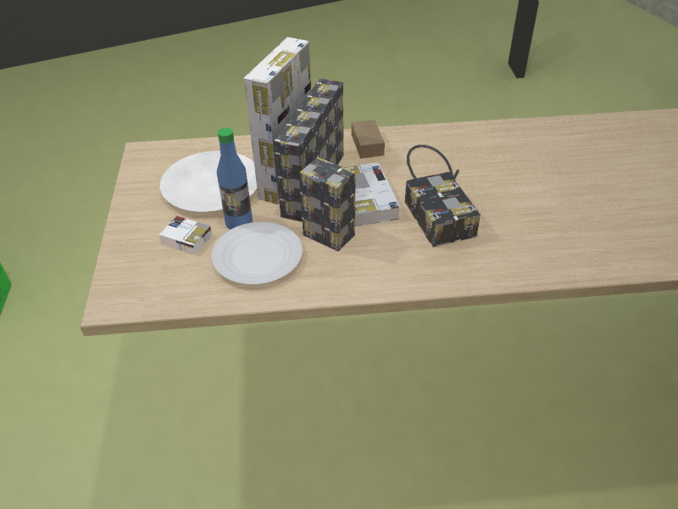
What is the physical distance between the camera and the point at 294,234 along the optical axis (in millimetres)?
1399

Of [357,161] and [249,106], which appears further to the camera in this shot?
[357,161]

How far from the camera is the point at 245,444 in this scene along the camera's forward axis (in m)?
1.914

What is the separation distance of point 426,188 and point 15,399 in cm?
144.5

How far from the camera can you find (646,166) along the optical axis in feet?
5.192

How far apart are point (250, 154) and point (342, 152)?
22.8cm

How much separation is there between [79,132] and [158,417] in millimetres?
1679

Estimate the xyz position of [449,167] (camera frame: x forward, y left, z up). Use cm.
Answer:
(158.0, -26.2, 20.6)

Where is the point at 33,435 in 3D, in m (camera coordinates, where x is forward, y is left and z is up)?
(1.945, 0.891, -0.528)

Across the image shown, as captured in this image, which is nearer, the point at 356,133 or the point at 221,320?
the point at 221,320

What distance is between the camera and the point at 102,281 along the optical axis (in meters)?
1.329

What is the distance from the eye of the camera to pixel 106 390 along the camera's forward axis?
2056 mm

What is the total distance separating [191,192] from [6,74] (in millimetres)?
2578

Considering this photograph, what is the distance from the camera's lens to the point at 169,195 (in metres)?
1.499

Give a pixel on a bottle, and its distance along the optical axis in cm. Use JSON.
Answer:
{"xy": [232, 182], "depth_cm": 134.5}

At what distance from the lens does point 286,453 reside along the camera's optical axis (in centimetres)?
189.3

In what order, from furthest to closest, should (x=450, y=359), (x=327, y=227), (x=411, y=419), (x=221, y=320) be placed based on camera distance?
1. (x=450, y=359)
2. (x=411, y=419)
3. (x=327, y=227)
4. (x=221, y=320)

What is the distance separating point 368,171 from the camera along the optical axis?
152.6 centimetres
